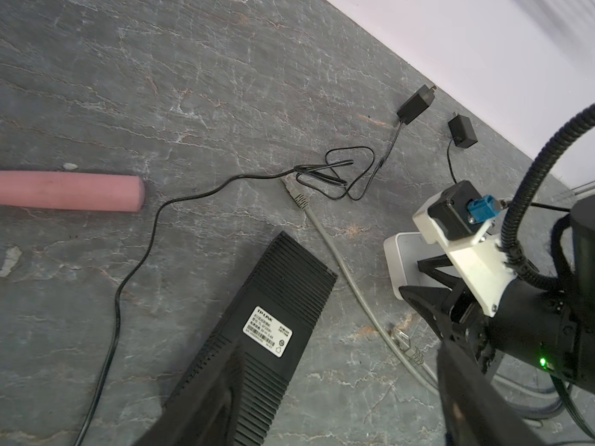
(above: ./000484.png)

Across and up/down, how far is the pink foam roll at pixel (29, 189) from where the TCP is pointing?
Approximately 188 mm left and 11 mm up.
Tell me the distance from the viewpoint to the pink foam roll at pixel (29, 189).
Close to 180 mm.
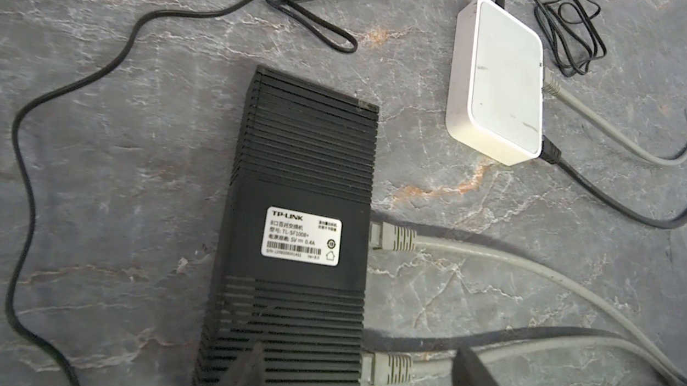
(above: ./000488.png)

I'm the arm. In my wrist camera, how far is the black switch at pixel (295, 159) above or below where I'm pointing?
Jog 13 mm up.
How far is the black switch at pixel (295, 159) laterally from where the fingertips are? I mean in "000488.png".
For the black switch at pixel (295, 159): 23 mm left.
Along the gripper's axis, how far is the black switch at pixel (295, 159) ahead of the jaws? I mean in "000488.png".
Approximately 94 mm.
